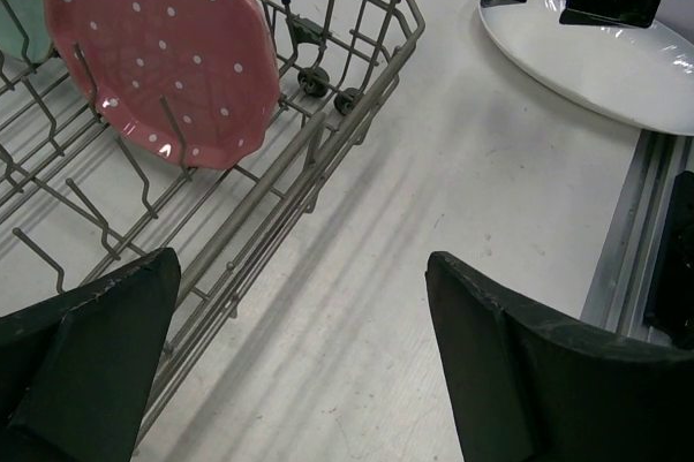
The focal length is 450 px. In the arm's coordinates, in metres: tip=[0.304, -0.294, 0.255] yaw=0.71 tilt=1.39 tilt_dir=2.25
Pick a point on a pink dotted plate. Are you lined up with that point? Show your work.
Pink dotted plate: pixel (165, 21)
Going straight down, the gripper lands at: (269, 374)
Gap right in the image ≈ -0.091 m
Gap up in the image ≈ 0.212 m
Image right, in the arm's axes = (cos(yaw), sin(yaw)) = (cos(0.71), sin(0.71)) = (0.758, 0.652)
Image up, in the arm's axes = (-sin(yaw), cos(yaw)) = (-0.652, 0.758)
Move = gap right * image right + gap up * image up = -0.091 * (0.758, 0.652) + 0.212 * (-0.652, 0.758) = (-0.207, 0.101) m
New position = tip + move = (0.304, -0.294) + (-0.207, 0.101) = (0.097, -0.193) m
Distance to move = sqrt((-0.207)^2 + 0.101^2) = 0.230 m
Lined up (within 0.02 m)? 0.230 >= 0.02, so no
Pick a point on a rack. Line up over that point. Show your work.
Rack: pixel (62, 202)
Going straight down, the gripper lands at: (269, 374)
Gap right in the image ≈ -0.187 m
Gap up in the image ≈ 0.135 m
Image right, in the arm's axes = (cos(yaw), sin(yaw)) = (cos(0.71), sin(0.71)) = (0.758, 0.652)
Image up, in the arm's axes = (-sin(yaw), cos(yaw)) = (-0.652, 0.758)
Move = gap right * image right + gap up * image up = -0.187 * (0.758, 0.652) + 0.135 * (-0.652, 0.758) = (-0.230, -0.020) m
New position = tip + move = (0.304, -0.294) + (-0.230, -0.020) = (0.074, -0.314) m
Distance to move = sqrt((-0.230)^2 + (-0.020)^2) = 0.231 m
Lined up to begin with (within 0.02 m)? 0.231 >= 0.02, so no
